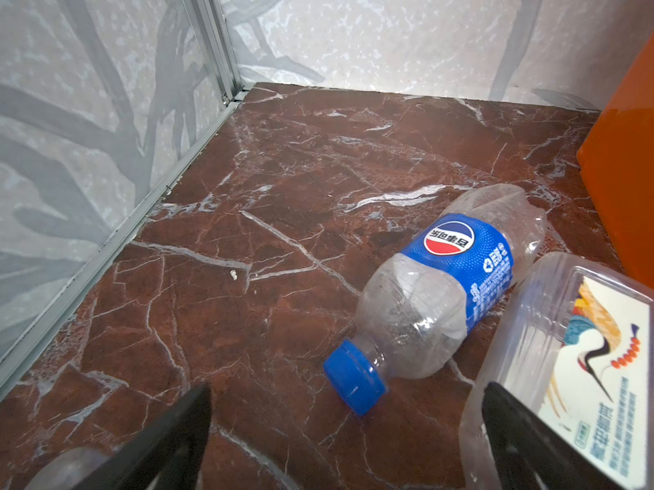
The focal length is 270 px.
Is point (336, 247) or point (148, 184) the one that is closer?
point (336, 247)

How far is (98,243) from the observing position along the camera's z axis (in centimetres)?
29.8

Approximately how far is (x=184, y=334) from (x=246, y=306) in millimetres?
41

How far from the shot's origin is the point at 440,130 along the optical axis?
30.7 cm

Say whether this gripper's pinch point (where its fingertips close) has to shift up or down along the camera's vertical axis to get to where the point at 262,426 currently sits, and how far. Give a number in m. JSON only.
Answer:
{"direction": "down", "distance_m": 0.042}

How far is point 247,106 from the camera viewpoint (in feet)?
1.179

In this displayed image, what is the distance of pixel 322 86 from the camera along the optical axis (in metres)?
0.380

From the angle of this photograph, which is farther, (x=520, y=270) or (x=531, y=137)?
(x=531, y=137)

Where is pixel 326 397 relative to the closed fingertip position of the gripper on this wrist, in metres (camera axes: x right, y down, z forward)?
(-0.006, 0.031, 0.064)

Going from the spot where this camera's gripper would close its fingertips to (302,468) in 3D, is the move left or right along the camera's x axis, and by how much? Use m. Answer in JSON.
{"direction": "left", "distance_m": 0.018}

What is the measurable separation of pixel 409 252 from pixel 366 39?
32.5 cm

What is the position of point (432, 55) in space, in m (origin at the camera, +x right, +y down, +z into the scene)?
(0.139, -0.232, 0.350)

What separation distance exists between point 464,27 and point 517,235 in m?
0.299

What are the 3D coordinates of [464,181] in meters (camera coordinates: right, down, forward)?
(0.133, -0.057, 0.255)

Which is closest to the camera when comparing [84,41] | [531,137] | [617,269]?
[617,269]

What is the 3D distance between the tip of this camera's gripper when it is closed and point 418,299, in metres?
0.061

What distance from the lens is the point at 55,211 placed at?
260 millimetres

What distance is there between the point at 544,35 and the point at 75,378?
52.5 centimetres

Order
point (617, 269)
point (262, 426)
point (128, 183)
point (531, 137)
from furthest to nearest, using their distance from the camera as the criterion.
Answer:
point (128, 183) > point (531, 137) > point (617, 269) > point (262, 426)

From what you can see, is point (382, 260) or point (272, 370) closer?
point (272, 370)

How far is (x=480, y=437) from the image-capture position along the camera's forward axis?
107 millimetres

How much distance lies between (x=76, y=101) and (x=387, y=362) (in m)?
0.335

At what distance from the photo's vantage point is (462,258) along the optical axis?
13.9 cm

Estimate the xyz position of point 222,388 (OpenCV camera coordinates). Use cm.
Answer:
(-6.0, 7.8, 16.6)

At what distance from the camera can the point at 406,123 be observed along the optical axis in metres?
0.320

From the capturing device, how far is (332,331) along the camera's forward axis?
0.592ft

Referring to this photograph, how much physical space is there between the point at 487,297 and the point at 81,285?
1.116 feet
